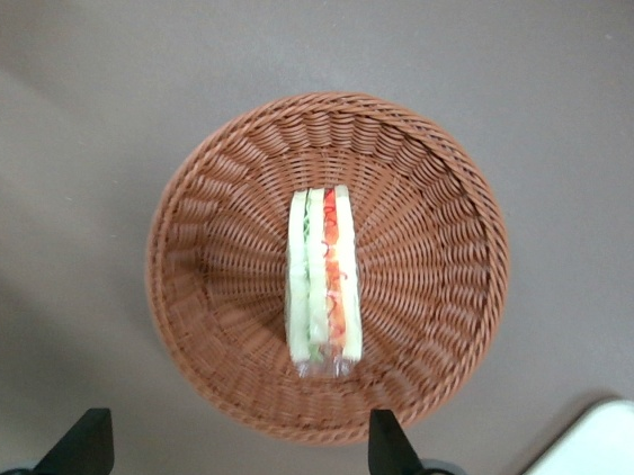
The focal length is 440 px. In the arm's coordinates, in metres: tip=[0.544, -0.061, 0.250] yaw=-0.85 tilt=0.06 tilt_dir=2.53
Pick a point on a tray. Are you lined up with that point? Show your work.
Tray: at (601, 462)
Spot straight below the gripper: (276, 285)
Error right in the picture ≈ 0.321 m
Error up in the picture ≈ -0.182 m
Picture right, in the arm's axes = (cos(yaw), sin(yaw)) = (cos(-0.85), sin(-0.85)) = (0.660, -0.751)
Picture up, in the arm's axes = (-sin(yaw), cos(yaw)) = (0.751, 0.660)
Move = error right * picture right + error up * picture up = 0.321 * (0.660, -0.751) + (-0.182) * (0.751, 0.660) = (0.075, -0.361) m
New position = tip + move = (0.544, -0.061) + (0.075, -0.361) = (0.619, -0.422) m
Length of the move = sqrt(0.075^2 + (-0.361)^2) = 0.369 m
Lined up (within 0.02 m)? 0.369 >= 0.02, so no
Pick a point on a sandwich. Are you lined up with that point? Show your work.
Sandwich: at (327, 280)
Spot straight below the gripper: (276, 285)
Error right in the picture ≈ 0.041 m
Error up in the picture ≈ 0.021 m
Picture right, in the arm's axes = (cos(yaw), sin(yaw)) = (cos(-0.85), sin(-0.85)) = (0.660, -0.751)
Picture up, in the arm's axes = (-sin(yaw), cos(yaw)) = (0.751, 0.660)
Move = error right * picture right + error up * picture up = 0.041 * (0.660, -0.751) + 0.021 * (0.751, 0.660) = (0.043, -0.017) m
New position = tip + move = (0.544, -0.061) + (0.043, -0.017) = (0.587, -0.078) m
Length of the move = sqrt(0.043^2 + (-0.017)^2) = 0.046 m
Lined up (within 0.02 m)? 0.046 >= 0.02, so no
